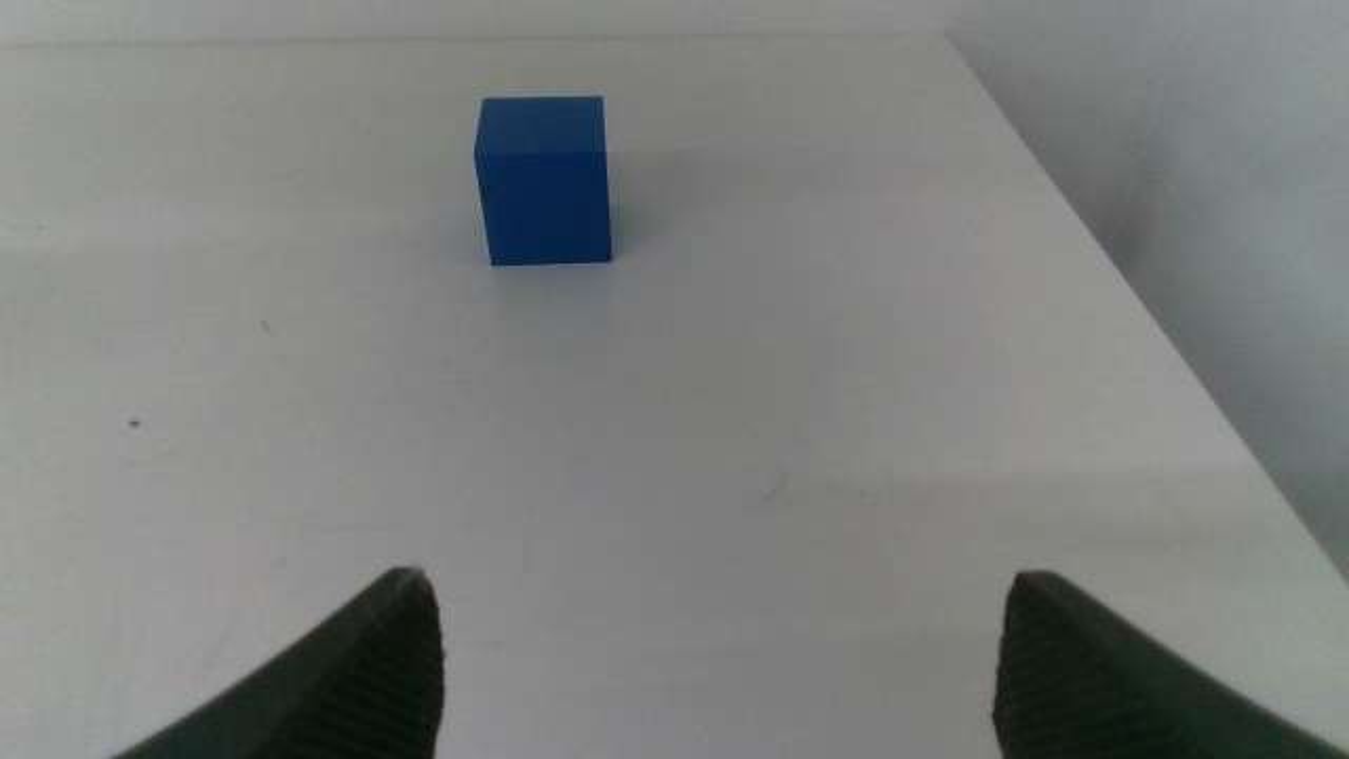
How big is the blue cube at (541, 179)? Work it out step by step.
Actual span ≈ 7.0 cm
Edges: (537, 97), (546, 261)
Apparent span = √((546 - 537)² + (261 - 97)²) = 164 px
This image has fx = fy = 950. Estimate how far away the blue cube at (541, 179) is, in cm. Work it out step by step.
Distance = focal length · actual span / apparent span = 950 · 7.0 / 164 = 40.5 cm
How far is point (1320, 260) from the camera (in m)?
0.46
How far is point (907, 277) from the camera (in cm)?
38.7
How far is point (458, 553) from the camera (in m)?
0.28
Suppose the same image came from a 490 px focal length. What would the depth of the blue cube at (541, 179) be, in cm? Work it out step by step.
Distance = focal length · actual span / apparent span = 490 · 7.0 / 164 = 20.9 cm
